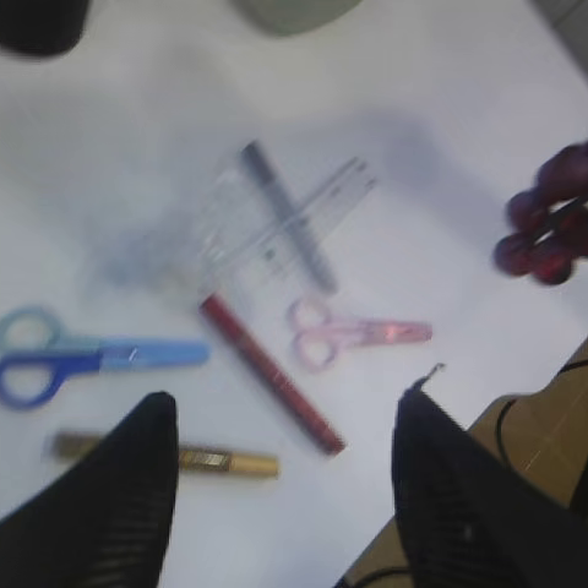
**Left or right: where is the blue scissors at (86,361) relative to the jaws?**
left

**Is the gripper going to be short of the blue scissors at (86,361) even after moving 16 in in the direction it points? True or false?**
false

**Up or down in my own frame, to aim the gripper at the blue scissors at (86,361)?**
down

